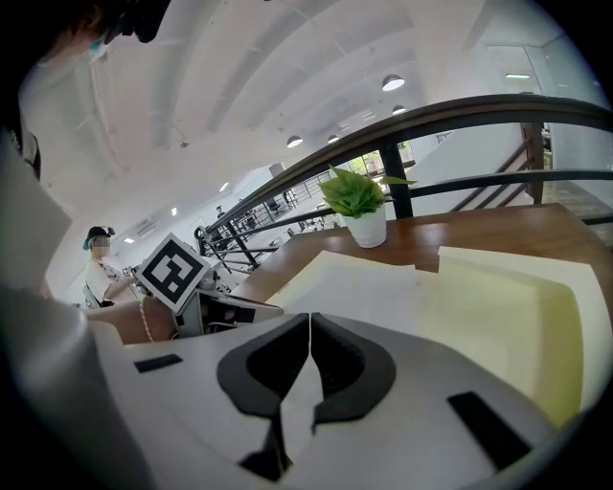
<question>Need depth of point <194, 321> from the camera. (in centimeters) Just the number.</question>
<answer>12.0</answer>
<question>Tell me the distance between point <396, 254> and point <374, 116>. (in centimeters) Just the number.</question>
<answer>622.5</answer>
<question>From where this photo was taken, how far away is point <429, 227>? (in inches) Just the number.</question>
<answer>11.8</answer>
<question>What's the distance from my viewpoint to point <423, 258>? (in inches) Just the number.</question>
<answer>9.2</answer>
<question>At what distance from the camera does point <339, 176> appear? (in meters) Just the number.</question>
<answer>0.302</answer>
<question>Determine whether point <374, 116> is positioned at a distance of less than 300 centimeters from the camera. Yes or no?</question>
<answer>No.</answer>
